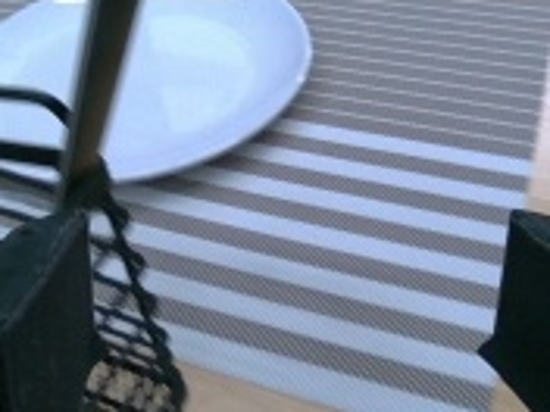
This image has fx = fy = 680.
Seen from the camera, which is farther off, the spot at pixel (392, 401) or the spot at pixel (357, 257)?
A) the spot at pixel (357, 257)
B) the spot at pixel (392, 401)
A) the spot at pixel (357, 257)
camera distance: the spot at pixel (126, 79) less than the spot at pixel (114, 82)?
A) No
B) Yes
A) No
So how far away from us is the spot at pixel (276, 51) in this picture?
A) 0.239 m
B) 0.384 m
B) 0.384 m
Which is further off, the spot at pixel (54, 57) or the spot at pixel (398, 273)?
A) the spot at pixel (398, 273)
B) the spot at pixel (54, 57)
B) the spot at pixel (54, 57)
